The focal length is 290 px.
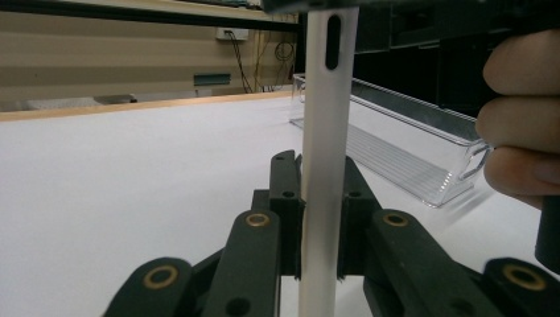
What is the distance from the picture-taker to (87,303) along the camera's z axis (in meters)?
0.160

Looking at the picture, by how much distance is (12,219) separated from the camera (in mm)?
208

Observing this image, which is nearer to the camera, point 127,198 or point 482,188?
point 127,198

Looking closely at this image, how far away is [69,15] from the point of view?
0.884m

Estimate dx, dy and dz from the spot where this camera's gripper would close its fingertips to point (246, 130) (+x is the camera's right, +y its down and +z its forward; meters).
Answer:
(-0.059, -0.048, 0.292)

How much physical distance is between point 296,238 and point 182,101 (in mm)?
514

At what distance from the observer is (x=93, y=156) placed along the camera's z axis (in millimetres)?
297

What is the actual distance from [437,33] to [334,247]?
9.3 cm

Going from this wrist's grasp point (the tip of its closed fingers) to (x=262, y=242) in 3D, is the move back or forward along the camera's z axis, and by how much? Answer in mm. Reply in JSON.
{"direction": "back", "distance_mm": 50}

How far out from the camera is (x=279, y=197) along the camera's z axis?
80mm

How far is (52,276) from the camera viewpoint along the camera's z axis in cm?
17.2

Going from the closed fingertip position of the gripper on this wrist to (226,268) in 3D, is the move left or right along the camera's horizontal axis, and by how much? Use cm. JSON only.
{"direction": "left", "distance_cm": 2.0}

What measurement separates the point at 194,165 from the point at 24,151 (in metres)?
0.173

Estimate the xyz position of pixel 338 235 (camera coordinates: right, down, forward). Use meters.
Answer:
(0.016, 0.022, 0.082)

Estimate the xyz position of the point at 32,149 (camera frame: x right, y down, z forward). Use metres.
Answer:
(-0.258, -0.009, 0.295)

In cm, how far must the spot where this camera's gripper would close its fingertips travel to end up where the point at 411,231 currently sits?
5.2

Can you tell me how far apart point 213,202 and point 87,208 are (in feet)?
0.324

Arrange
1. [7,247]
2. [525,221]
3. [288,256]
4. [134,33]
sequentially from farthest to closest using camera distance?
1. [134,33]
2. [525,221]
3. [7,247]
4. [288,256]

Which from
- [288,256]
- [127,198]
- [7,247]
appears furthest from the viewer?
[127,198]

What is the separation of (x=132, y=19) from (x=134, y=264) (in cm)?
103.6

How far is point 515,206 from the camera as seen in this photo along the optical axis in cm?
30.4

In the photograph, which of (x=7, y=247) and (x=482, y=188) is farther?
(x=482, y=188)

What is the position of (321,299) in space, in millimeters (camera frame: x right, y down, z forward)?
(12, 43, 86)

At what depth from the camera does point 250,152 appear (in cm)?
34.5

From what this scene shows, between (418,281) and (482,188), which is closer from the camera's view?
(418,281)

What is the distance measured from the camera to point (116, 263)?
186 millimetres

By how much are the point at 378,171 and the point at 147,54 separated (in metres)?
1.342
